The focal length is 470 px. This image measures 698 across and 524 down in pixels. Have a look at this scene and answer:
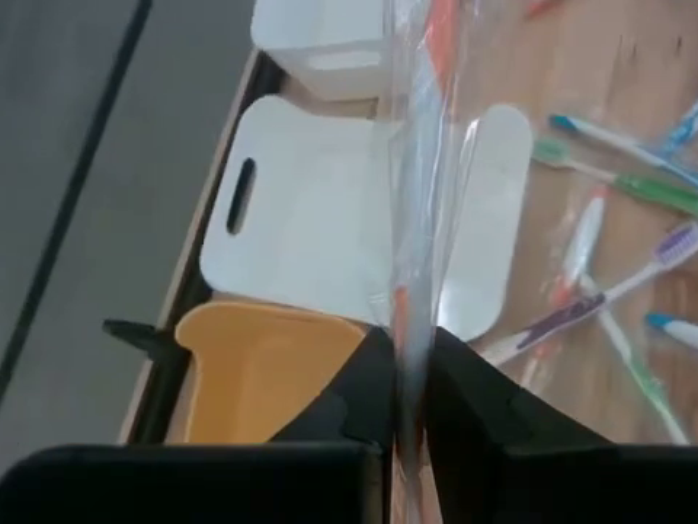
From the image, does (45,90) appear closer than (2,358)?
No

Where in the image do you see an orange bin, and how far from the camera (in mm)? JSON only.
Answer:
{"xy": [258, 370], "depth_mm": 370}

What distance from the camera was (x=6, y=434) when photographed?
1657 millimetres

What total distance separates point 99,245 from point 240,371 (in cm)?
155.7

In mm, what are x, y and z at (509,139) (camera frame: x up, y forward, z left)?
(71, 267, -92)

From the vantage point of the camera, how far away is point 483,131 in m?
0.279

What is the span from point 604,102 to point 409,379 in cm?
32.0

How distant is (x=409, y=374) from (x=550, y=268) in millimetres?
244

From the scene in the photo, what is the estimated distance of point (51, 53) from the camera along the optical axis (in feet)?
6.823

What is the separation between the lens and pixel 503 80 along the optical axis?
0.356 metres

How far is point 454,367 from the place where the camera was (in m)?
0.082

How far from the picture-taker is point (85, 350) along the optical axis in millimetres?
1608

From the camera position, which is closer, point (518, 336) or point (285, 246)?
point (518, 336)

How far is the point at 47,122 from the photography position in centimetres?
197.7

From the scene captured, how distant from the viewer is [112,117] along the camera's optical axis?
1.829 m

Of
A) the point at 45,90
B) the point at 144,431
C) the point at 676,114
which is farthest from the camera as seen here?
the point at 45,90

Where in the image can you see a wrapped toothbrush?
(420,173)

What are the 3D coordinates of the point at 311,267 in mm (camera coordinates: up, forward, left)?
(-4, 361, 28)

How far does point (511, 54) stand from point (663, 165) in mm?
140
